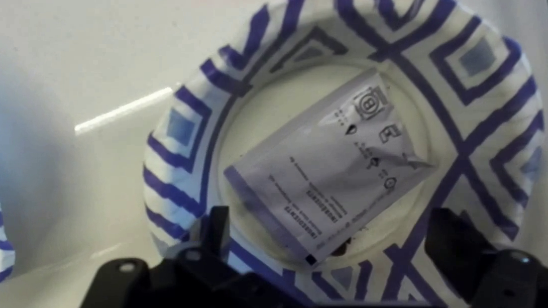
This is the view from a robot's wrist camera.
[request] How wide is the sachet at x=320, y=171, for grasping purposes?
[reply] Roughly 7.9 cm
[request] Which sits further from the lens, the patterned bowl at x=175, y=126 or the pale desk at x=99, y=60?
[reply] The pale desk
